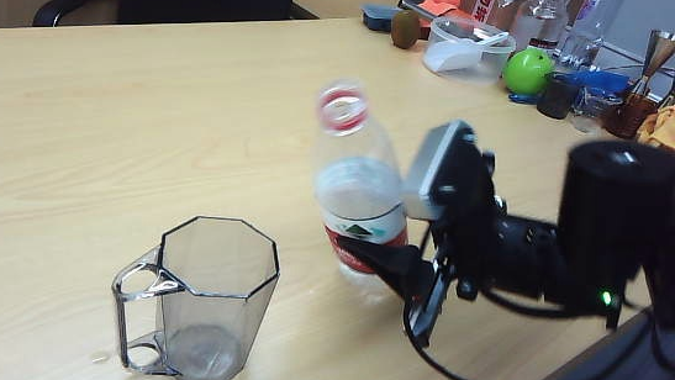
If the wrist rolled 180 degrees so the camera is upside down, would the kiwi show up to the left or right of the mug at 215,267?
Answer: Left.
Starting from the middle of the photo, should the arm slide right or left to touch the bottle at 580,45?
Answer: Right.
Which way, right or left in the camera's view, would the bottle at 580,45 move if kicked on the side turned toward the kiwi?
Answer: Right.
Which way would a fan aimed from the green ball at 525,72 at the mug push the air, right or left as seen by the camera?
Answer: Left.
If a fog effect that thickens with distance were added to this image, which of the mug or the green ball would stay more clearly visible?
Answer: The mug.
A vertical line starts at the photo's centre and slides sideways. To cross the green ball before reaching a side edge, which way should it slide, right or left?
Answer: Right.
